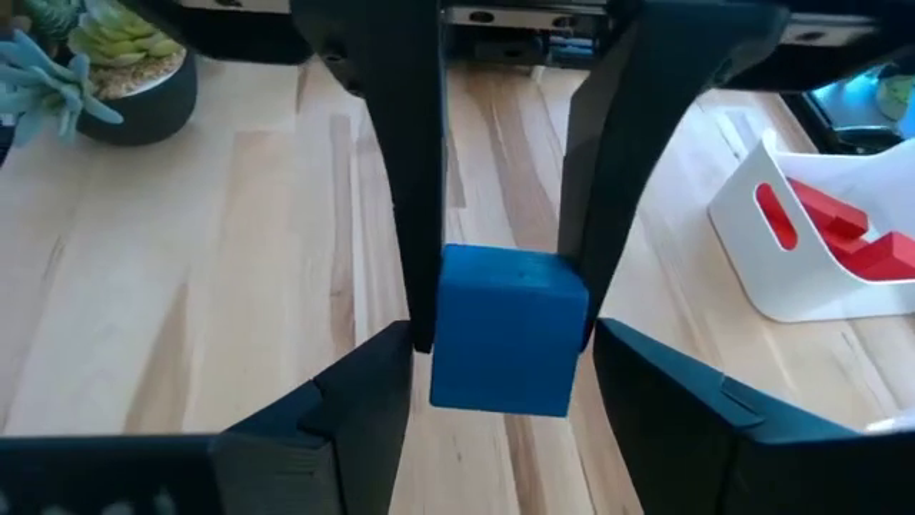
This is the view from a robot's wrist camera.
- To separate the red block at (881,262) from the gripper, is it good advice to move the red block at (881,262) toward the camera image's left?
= no
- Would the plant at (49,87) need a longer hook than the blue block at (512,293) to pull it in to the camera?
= yes
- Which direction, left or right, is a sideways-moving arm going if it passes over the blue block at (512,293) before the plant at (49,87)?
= left
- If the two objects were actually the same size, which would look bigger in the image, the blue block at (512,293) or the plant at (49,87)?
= the blue block
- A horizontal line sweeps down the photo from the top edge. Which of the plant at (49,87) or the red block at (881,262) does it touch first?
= the plant
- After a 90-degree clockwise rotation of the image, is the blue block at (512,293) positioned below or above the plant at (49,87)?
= below
